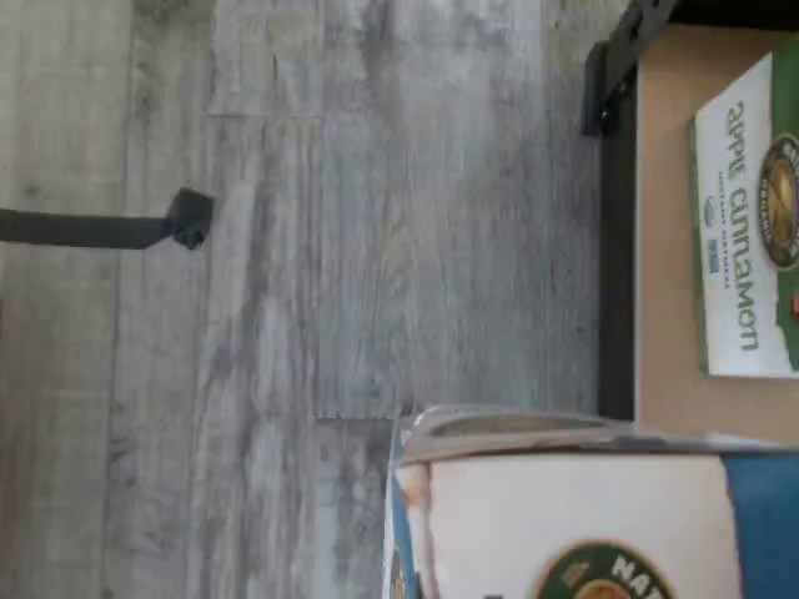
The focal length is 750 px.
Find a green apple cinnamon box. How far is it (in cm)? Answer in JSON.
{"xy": [744, 134], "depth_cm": 30.8}
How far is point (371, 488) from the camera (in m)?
0.43
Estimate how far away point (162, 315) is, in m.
0.44
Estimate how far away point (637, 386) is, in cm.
35.8
